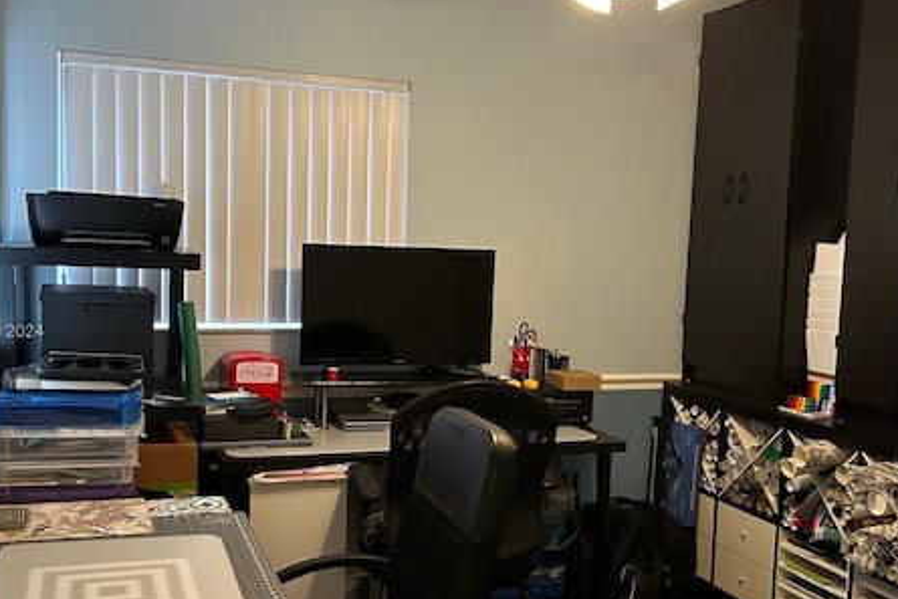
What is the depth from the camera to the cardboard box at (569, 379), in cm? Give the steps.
Edge pixels: (545, 380), (601, 380)
Real size across the line of sight ≈ 20.8 cm
Size in pixels = 601 - 545 = 56 px
Focal length ≈ 960 px
Distance from the camera = focal length * real size / size in pixels = 960 * 20.8 / 56 = 356.6 cm
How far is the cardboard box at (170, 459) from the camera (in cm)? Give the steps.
Edge pixels: (171, 421), (171, 496)
Real size across the line of sight ≈ 21.0 cm
Size in pixels = 496 - 421 = 75 px
Distance from the camera = focal length * real size / size in pixels = 960 * 21.0 / 75 = 268.8 cm
